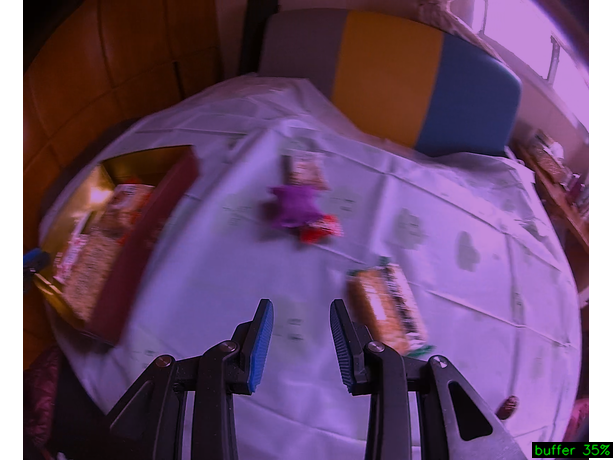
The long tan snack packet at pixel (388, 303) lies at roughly 17.7 cm from the camera.
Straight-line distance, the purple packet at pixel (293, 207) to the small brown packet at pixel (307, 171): 7.6 cm.
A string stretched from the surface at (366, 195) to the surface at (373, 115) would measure 62.7 cm.
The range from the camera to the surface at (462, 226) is 25.1 cm.
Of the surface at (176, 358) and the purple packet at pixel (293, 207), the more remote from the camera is the purple packet at pixel (293, 207).
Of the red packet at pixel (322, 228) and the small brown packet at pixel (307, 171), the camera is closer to the red packet.
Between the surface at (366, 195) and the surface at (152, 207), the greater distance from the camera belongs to the surface at (366, 195).
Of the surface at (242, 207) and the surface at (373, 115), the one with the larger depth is the surface at (373, 115).
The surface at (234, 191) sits 25.5 cm from the camera.
